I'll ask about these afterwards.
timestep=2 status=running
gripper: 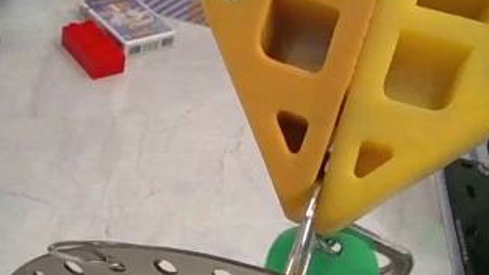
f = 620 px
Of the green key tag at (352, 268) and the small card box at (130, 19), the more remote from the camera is the small card box.
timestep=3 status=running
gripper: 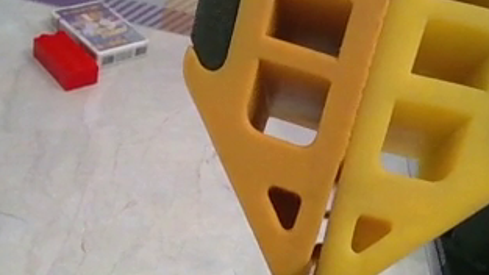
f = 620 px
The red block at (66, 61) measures thirty-nine millimetres across.
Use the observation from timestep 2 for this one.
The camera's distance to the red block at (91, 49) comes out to five hundred forty-eight millimetres.
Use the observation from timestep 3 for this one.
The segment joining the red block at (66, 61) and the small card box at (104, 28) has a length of seventy millimetres.
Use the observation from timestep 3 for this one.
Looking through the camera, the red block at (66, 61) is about five hundred thirty-nine millimetres away.
